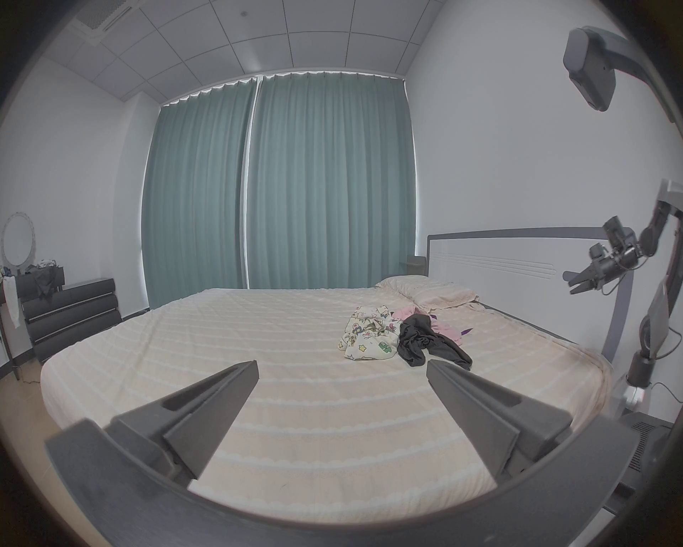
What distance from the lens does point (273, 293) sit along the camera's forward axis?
1368 mm

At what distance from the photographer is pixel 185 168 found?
1576 mm

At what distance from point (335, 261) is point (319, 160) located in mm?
1059

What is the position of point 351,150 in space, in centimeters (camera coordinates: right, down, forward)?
(11.0, -128.2, 170.8)

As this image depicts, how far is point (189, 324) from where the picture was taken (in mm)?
723

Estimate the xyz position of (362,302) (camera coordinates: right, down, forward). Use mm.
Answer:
(132, 177, 1116)

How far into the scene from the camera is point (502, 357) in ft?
1.514

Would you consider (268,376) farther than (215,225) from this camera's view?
No

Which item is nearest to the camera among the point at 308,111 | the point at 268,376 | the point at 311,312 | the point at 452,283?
the point at 268,376

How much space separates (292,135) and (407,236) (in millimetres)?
1642

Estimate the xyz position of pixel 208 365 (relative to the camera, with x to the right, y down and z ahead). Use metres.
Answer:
(-0.408, 0.286, 0.459)

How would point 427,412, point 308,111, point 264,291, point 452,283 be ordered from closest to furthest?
point 427,412
point 452,283
point 264,291
point 308,111

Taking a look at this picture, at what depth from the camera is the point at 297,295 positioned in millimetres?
1324

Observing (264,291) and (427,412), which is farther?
(264,291)

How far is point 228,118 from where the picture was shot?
1.528m

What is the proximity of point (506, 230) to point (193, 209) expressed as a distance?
2.721 m

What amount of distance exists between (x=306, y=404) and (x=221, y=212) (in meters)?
2.026

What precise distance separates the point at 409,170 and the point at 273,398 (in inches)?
85.98

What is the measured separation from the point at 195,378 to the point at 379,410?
0.498 metres

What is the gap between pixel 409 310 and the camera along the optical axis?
28.70 inches

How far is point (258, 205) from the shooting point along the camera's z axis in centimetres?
172.6

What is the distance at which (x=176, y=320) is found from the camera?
748mm

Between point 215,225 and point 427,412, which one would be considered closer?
point 427,412
